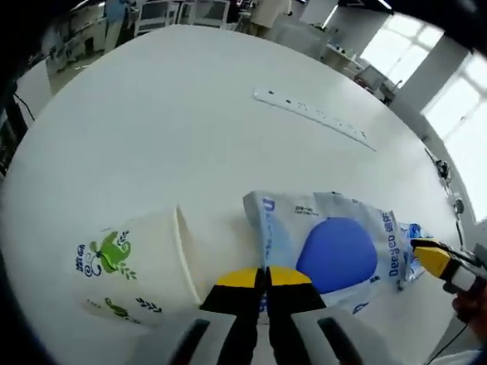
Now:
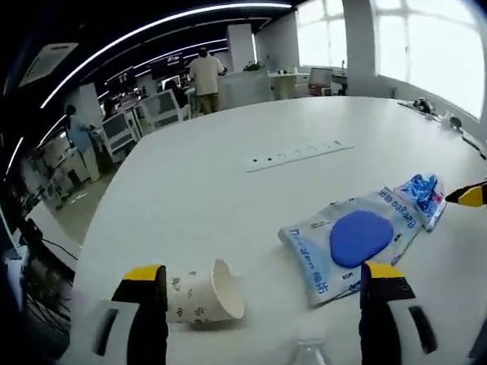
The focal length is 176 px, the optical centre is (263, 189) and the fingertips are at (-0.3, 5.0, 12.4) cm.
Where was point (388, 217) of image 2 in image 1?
[378, 250]
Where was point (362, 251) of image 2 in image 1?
[334, 277]
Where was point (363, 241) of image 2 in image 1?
[341, 264]
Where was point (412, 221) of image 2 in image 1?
[395, 270]
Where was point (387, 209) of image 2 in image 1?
[382, 239]
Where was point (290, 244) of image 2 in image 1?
[258, 220]
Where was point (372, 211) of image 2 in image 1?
[368, 231]
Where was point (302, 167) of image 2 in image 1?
[317, 132]
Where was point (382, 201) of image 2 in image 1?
[381, 226]
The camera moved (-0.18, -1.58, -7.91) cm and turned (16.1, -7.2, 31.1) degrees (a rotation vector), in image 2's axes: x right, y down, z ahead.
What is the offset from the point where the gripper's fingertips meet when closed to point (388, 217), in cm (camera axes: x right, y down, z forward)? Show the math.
In image 1: (378, 250)
Lens distortion: large, but it has little effect on this depth
With the camera's turn undone = (378, 250) rotated by (-16.1, 7.2, -31.1) degrees = (459, 226)
Parallax in x = 459 - 388 = 71 px
Pixels from centre = 459 - 263 = 196 px
Depth = (focal length * move right - pixels from centre * move ahead) / parallax = (176 * (-0.18) - 196 * (-7.91)) / 71 = (-31.68 - (-1550.36)) / 71 = 1518.68 / 71 = 21.4 cm
Right of the camera: about 19.0 cm
Down from the camera: about 4.3 cm
From the fingertips = (right, down, depth) - fingertips = (19.0, 4.3, 21.4) - (-0.3, 5.0, 12.4) = (19.3, -0.7, 9.0) cm
Between the fingers? no
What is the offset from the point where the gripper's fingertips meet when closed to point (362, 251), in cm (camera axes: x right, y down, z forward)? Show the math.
In image 1: (334, 277)
Lens distortion: large, but it has little effect on this depth
With the camera's turn undone = (334, 277) rotated by (-16.1, 7.2, -31.1) degrees = (437, 284)
Parallax in x = 437 - 362 = 75 px
Pixels from centre = 437 - 263 = 174 px
Depth = (focal length * move right - pixels from centre * move ahead) / parallax = (176 * (-0.18) - 174 * (-7.91)) / 75 = (-31.68 - (-1376.34)) / 75 = 1344.66 / 75 = 17.9 cm
Right of the camera: about 12.1 cm
Down from the camera: about 7.6 cm
From the fingertips = (right, down, depth) - fingertips = (12.1, 7.6, 17.9) - (-0.3, 5.0, 12.4) = (12.4, 2.6, 5.5) cm
Between the fingers? no
